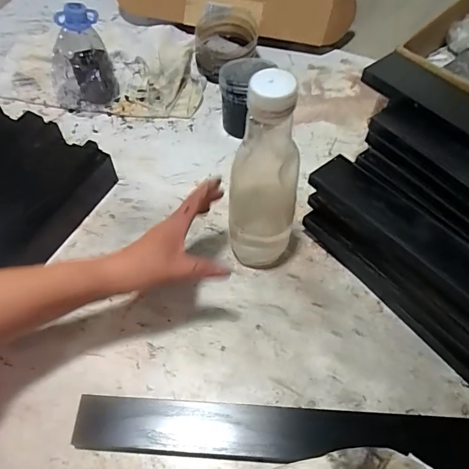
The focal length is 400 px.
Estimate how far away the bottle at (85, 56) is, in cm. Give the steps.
Edges: (69, 2), (92, 110)
True size ≈ 17.1 cm
Size in the image = √((92 − 69)² + (110 − 2)²) = 110 px
Distance = focal length × true size / size in the image = 400 × 17.1 / 110 = 62.2 cm
